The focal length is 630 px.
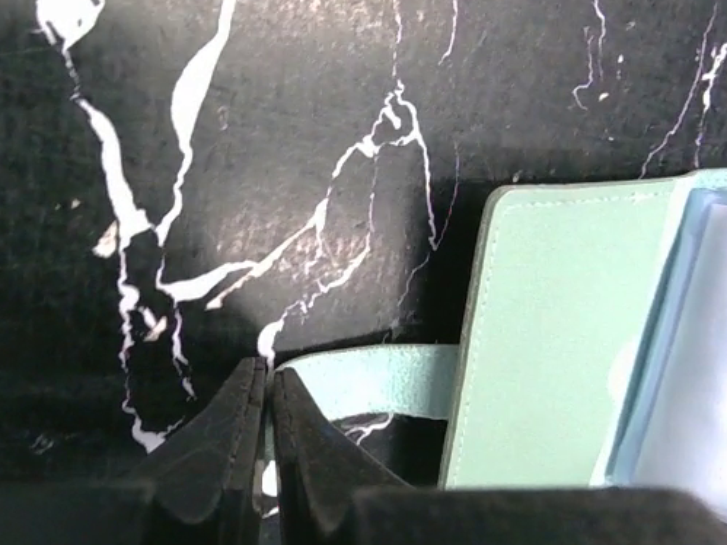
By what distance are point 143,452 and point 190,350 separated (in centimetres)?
6.0

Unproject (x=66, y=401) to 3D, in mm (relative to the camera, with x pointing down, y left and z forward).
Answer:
(30, 69, 137)

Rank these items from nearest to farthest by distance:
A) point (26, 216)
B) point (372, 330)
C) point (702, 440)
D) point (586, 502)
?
point (586, 502) → point (26, 216) → point (372, 330) → point (702, 440)

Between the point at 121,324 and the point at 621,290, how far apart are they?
0.13 metres

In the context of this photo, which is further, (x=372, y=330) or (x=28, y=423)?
(x=372, y=330)

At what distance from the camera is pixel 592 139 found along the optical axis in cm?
17.0

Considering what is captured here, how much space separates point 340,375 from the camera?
0.16 m

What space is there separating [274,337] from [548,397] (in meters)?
0.08

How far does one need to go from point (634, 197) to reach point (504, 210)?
0.121 feet

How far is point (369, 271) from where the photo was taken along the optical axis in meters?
0.16

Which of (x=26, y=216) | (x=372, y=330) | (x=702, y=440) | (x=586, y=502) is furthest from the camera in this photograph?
(x=702, y=440)

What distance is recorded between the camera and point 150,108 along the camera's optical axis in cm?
12.5

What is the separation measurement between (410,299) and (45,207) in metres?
0.09

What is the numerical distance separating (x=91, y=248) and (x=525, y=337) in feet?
0.35

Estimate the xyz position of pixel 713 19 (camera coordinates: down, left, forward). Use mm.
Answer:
(-63, -86, 173)

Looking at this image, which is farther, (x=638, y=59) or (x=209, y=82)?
(x=638, y=59)

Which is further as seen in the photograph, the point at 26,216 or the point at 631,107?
the point at 631,107

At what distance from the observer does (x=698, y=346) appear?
183 mm

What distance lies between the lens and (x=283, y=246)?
0.480 ft

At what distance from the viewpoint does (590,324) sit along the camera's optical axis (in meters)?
0.17

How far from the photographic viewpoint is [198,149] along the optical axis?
0.432 feet

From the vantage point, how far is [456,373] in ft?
0.55

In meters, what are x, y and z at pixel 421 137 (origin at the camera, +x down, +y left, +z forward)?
(-0.031, -0.013, 0.151)
